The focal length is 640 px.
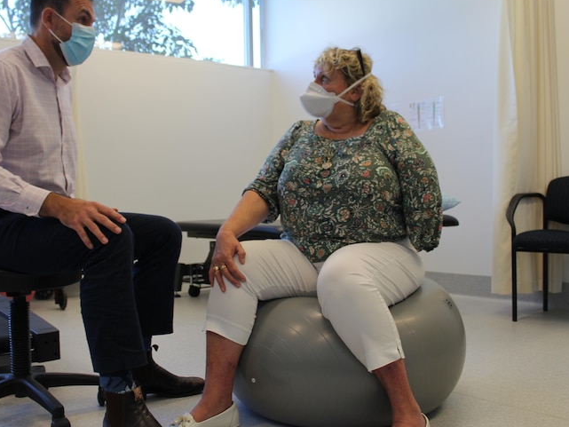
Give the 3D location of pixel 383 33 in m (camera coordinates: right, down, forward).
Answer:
(0.80, -1.46, 5.19)

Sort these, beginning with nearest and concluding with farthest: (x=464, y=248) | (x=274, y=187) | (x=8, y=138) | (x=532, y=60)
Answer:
(x=8, y=138) → (x=274, y=187) → (x=532, y=60) → (x=464, y=248)

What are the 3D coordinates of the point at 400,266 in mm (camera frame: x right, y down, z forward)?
(362, 166, 2021)

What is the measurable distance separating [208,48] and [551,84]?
332 cm

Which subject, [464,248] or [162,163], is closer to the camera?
[464,248]

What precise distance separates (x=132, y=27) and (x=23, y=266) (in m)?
4.34

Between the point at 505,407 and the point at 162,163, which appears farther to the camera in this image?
the point at 162,163

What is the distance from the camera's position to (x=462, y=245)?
15.2ft

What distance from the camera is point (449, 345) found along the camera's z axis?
2.02 m

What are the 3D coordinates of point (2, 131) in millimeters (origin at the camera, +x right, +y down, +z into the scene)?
(-815, -236, 1830)

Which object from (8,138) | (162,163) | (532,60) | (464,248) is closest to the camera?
(8,138)

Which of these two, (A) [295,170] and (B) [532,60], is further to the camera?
(B) [532,60]

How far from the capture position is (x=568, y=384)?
2.45m

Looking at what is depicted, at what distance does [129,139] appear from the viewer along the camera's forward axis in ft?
17.8

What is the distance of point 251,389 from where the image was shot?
1985 millimetres

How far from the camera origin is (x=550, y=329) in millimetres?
3480

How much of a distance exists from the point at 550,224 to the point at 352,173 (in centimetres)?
247

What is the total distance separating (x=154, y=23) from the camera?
582cm

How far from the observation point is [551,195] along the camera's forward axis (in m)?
3.90

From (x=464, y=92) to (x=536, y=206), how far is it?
3.53 ft

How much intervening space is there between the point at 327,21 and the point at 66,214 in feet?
14.7

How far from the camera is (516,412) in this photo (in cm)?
212

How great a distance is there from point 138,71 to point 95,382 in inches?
150
